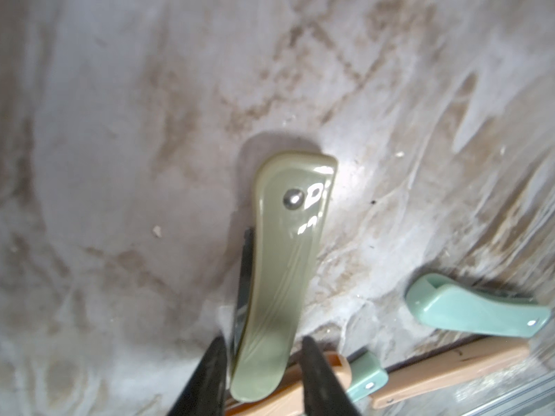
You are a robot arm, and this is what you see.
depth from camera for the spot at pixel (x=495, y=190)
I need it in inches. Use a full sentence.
The spot at pixel (x=495, y=190) sits 3.6in from the camera.
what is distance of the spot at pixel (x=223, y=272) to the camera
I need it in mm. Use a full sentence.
From where the picture was taken, the spot at pixel (x=223, y=272) is about 76mm away.
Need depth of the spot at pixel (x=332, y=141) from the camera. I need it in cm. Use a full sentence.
In this image, the depth of the spot at pixel (x=332, y=141) is roughly 6.6cm.
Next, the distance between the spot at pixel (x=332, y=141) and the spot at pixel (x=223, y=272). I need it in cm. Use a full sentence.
From the spot at pixel (x=332, y=141) to the spot at pixel (x=223, y=272) it is 5.0cm.
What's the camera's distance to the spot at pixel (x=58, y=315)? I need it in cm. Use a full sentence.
The spot at pixel (x=58, y=315) is at a depth of 6.7cm.
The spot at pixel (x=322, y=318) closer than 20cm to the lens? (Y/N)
Y.
